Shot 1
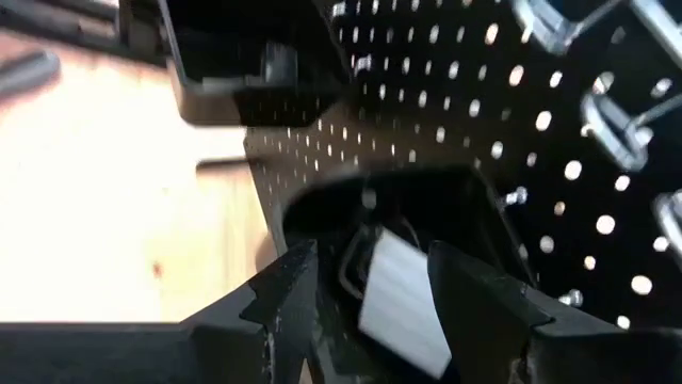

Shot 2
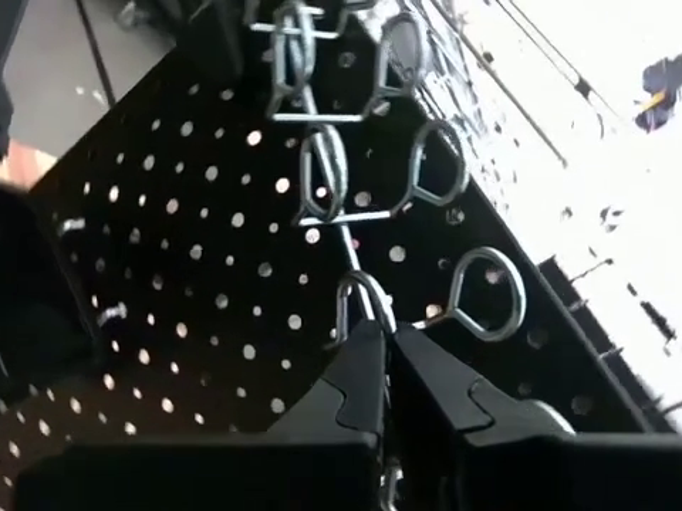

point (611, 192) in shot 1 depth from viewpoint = 15 cm
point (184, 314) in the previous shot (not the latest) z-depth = 35 cm
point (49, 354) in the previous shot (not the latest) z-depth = 3 cm
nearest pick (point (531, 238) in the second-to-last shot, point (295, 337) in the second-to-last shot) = point (295, 337) in the second-to-last shot
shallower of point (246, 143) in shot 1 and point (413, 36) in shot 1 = point (413, 36) in shot 1
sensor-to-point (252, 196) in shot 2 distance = 19 cm
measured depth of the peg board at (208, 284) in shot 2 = 20 cm
